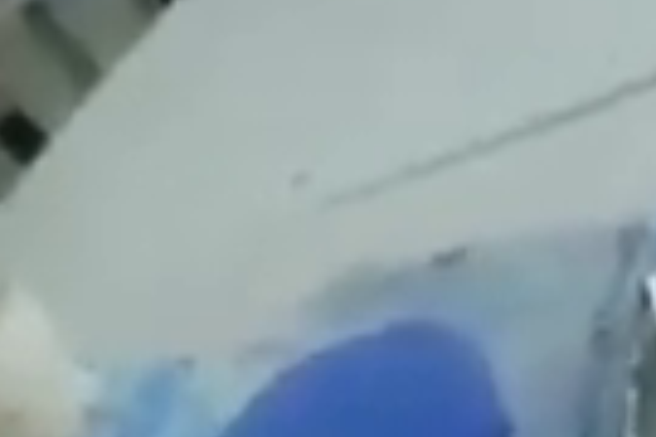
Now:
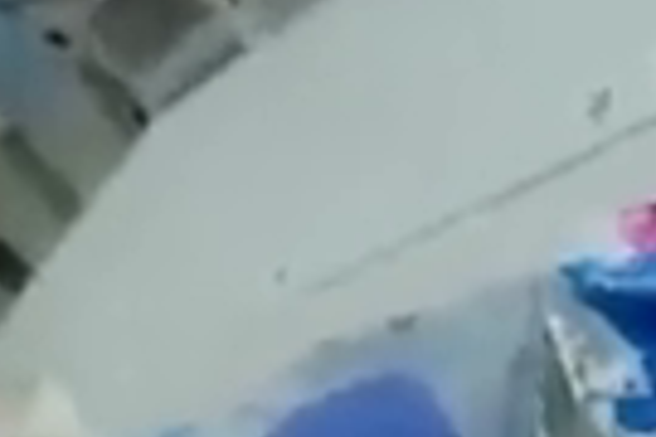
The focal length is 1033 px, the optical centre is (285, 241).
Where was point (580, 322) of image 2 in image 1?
out of view
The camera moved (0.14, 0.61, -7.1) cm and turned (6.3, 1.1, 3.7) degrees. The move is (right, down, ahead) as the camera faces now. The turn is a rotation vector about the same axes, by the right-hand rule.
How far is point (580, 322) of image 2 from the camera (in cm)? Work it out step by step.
Match in image 1: out of view, so can't triangulate
Depth by eye ≈ 27.5 cm
